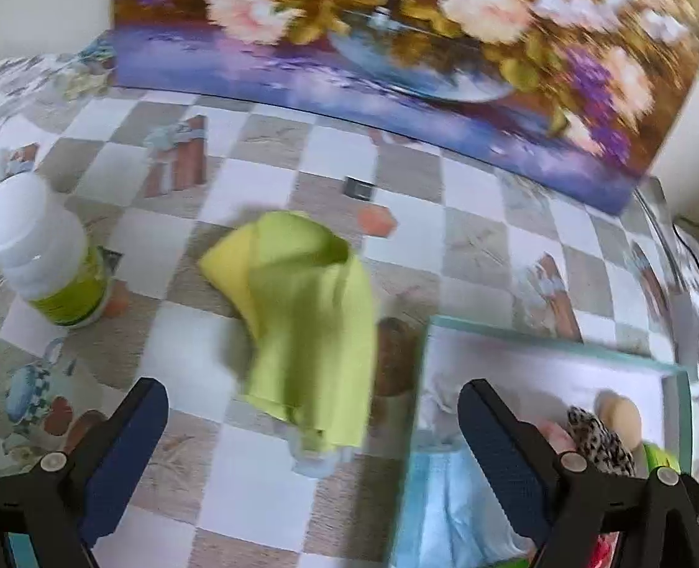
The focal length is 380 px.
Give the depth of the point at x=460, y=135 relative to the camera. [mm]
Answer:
337 mm.
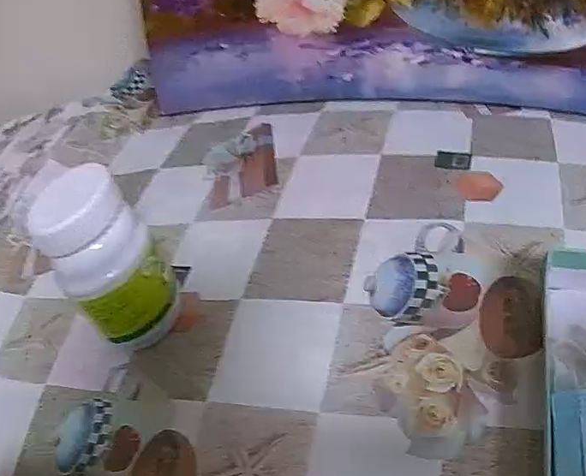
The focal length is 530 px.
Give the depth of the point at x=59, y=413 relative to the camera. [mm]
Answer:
287 mm.
